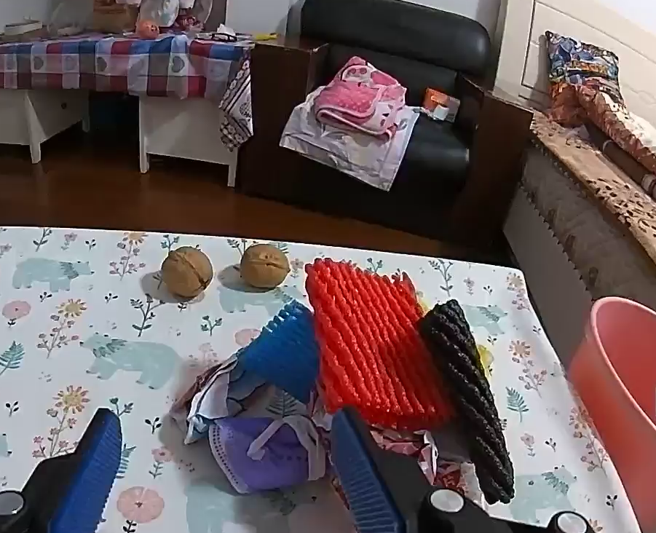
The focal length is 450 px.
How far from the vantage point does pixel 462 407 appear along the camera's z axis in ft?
0.60

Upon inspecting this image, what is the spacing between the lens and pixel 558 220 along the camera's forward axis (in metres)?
1.13

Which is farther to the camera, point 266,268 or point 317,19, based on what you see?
point 317,19

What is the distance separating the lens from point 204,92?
139.3 cm

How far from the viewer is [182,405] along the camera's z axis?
236 millimetres

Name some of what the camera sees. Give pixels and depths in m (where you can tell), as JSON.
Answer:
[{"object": "blue foam net", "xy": [285, 352]}, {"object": "red foam net", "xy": [368, 344]}, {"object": "checked-cloth side table", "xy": [103, 64], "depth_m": 1.319}, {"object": "purple face mask", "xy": [266, 450], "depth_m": 0.205}, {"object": "floral tablecloth", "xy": [59, 362], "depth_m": 0.241}, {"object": "black foam net", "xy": [467, 399]}]

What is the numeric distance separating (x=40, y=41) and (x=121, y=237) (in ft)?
5.20

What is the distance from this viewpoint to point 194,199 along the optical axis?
4.918 feet

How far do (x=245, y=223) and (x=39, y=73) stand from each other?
101.0 centimetres

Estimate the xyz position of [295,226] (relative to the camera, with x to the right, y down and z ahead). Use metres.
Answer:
(-0.104, -0.131, 1.455)

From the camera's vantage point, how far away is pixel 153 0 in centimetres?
139.7

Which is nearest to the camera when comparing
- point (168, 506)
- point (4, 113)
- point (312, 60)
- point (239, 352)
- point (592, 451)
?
point (168, 506)

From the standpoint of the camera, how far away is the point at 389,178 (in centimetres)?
139.2

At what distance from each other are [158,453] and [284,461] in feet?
0.23

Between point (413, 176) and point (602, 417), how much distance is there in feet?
3.91

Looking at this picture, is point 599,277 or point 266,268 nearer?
point 266,268

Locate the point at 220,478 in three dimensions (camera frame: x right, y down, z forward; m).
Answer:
(-0.052, 0.110, 0.210)

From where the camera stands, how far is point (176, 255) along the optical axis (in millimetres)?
308
